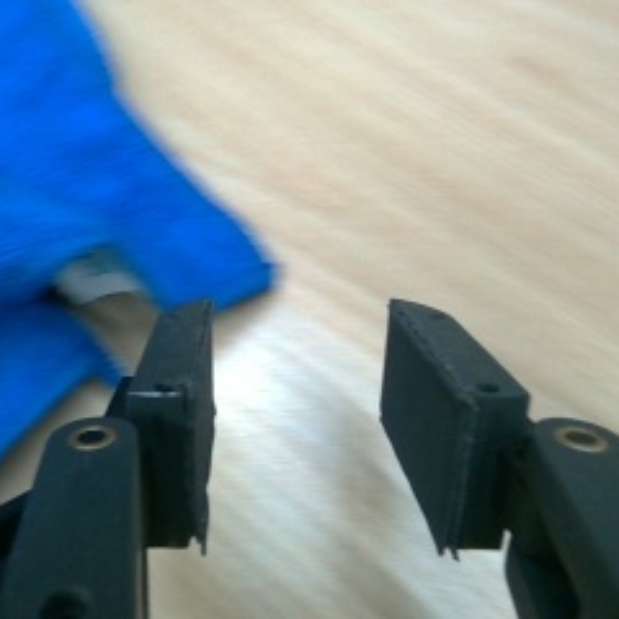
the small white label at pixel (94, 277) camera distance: 0.143 meters.
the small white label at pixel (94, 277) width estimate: 0.011 meters.
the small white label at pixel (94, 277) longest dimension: 0.017 meters.
